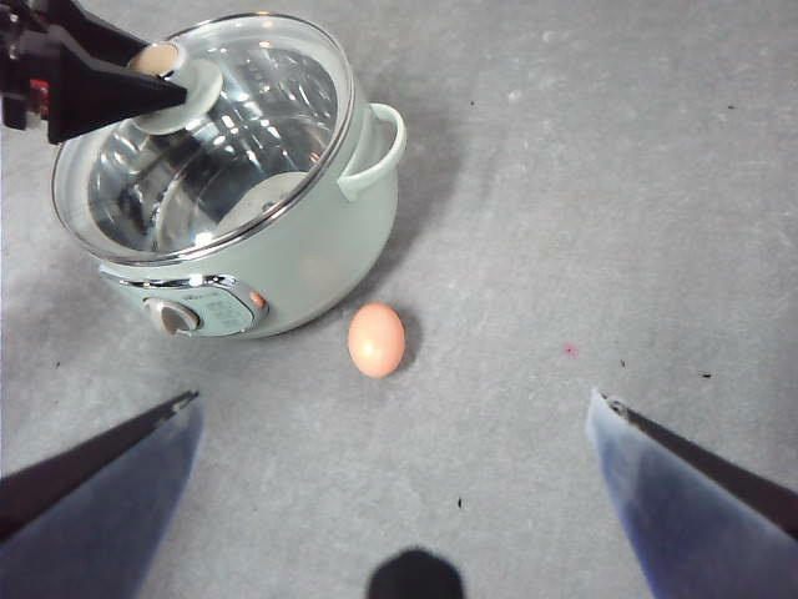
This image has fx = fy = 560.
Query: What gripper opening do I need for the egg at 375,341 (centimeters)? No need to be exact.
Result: 4 centimeters.
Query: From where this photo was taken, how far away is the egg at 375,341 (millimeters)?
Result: 408 millimeters.
